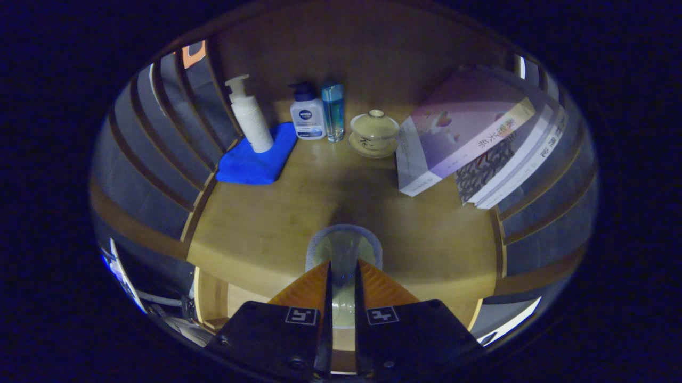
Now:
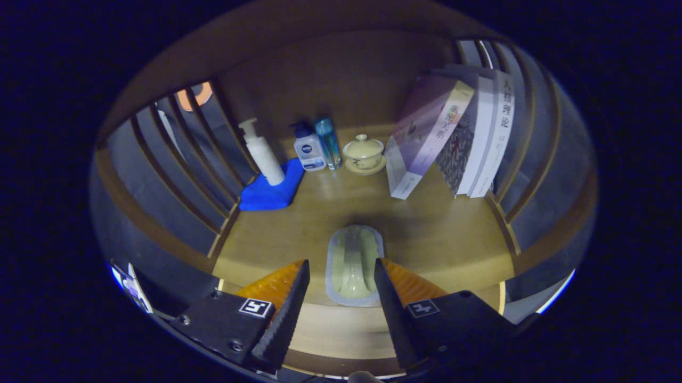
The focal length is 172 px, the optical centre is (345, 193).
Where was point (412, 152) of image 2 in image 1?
[439, 150]
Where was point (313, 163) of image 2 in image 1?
[310, 131]
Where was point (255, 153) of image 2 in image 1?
[241, 115]
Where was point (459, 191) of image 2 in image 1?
[470, 200]
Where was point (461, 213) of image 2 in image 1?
[463, 221]
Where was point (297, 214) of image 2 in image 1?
[284, 193]
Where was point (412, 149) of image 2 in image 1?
[440, 147]
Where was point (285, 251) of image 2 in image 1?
[268, 242]
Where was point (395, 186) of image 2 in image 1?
[407, 181]
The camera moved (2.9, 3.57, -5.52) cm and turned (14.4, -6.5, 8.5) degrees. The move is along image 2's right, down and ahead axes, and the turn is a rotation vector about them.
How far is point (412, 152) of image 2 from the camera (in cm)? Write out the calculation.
Same point in image 1: (439, 150)
Lens distortion: too large to triangulate
Depth ~ 23.3 cm
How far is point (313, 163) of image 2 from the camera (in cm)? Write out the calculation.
Same point in image 1: (310, 131)
Lens distortion: too large to triangulate
Depth ~ 38.8 cm
